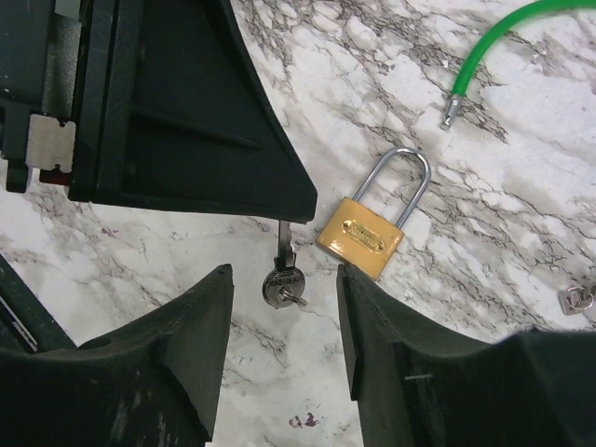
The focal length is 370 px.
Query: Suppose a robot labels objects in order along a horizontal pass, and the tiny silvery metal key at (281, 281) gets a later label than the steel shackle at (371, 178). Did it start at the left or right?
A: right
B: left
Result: A: right
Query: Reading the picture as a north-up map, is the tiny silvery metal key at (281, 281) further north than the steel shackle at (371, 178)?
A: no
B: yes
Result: A: no
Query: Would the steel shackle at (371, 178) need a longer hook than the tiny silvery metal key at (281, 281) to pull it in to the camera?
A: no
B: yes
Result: B: yes
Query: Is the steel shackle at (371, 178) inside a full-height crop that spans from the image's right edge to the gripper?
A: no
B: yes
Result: B: yes
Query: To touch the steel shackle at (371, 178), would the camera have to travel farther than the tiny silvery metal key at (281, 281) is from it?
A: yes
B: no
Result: A: yes
